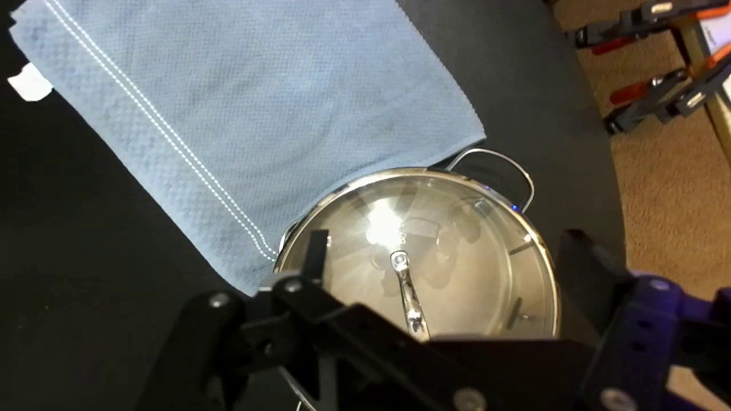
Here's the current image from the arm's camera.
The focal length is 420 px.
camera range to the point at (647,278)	4.7 in
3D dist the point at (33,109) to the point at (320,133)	12.4 in
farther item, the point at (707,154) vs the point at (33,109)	The point at (707,154)
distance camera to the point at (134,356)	19.1 in
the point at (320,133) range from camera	18.0 in
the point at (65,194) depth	18.5 in
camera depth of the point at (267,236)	18.4 in
